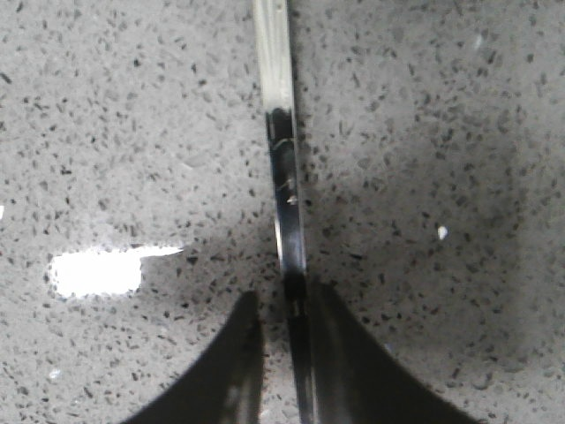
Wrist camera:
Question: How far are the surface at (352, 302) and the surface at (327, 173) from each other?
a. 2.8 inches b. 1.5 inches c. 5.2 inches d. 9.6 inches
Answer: b.

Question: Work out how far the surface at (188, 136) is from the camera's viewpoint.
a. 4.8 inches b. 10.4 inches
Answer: a.

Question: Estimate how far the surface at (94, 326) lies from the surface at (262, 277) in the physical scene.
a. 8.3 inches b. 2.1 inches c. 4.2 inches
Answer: b.

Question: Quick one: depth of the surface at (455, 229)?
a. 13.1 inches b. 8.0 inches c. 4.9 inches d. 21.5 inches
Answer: c.

